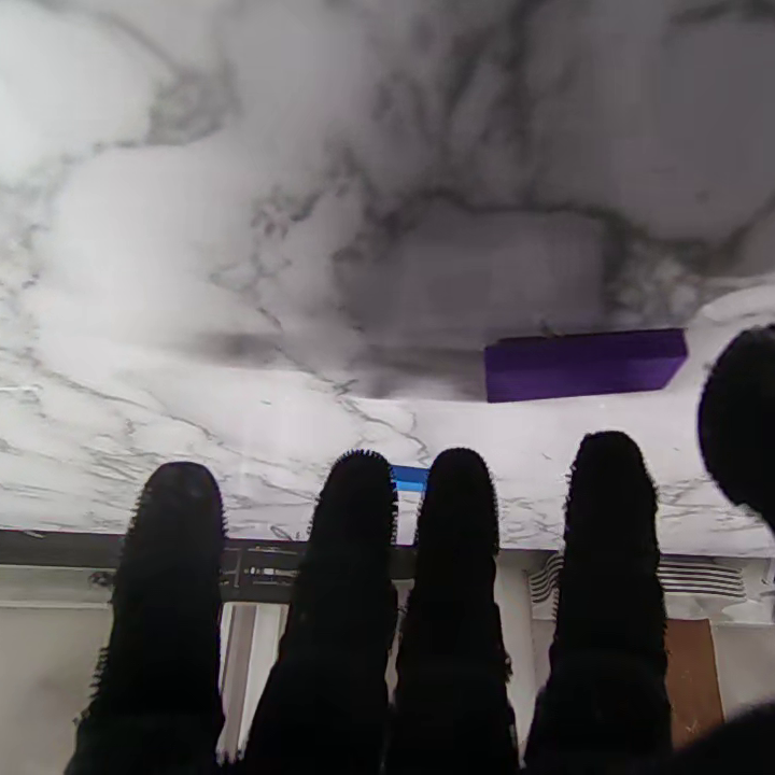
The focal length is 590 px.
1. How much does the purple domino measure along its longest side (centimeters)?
4.4
